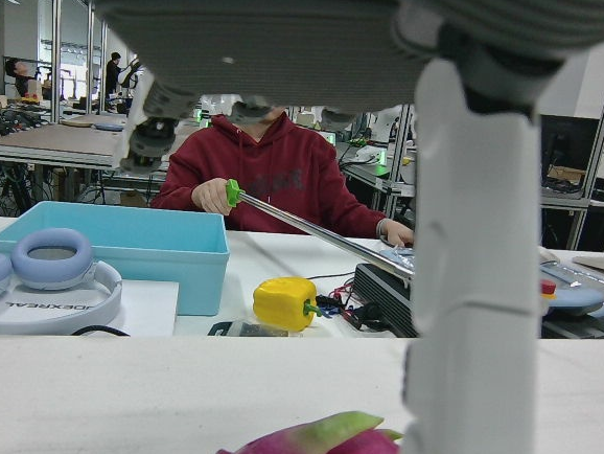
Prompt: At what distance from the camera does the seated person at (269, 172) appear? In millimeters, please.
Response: 1546 millimeters

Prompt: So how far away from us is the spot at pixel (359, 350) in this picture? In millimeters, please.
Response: 502 millimeters

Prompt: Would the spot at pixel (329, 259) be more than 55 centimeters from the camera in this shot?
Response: yes

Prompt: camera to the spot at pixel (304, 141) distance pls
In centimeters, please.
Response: 160.5 centimeters

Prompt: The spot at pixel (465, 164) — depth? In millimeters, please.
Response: 76 millimeters

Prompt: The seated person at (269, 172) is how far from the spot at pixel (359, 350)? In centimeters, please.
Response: 110.0 centimeters

